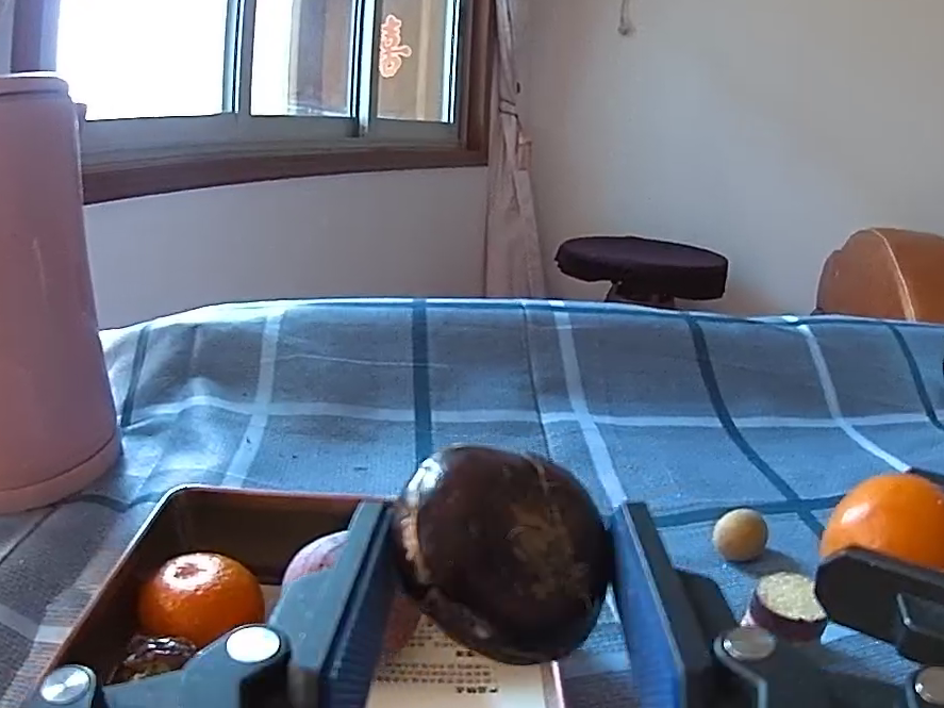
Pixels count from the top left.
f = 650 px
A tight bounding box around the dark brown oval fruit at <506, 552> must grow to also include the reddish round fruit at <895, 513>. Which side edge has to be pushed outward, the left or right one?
Right.
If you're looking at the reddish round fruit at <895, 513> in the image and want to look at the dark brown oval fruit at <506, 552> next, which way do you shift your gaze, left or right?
Left.
